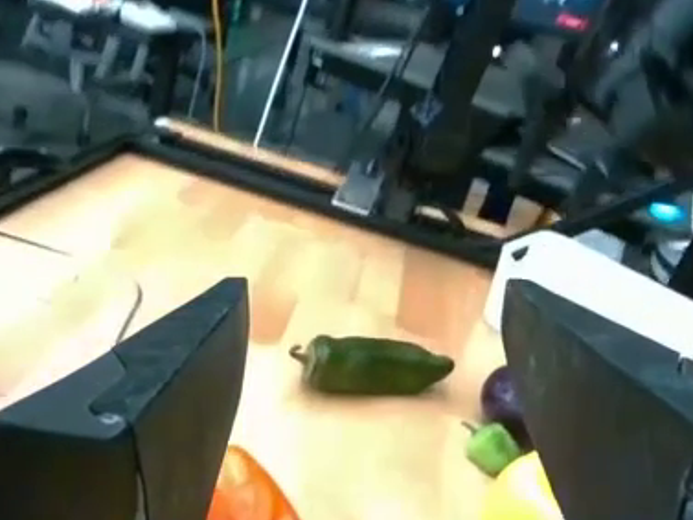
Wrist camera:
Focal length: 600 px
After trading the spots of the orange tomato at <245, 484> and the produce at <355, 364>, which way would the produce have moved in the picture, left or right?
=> Left
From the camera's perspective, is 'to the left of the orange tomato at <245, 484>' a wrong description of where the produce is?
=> Yes
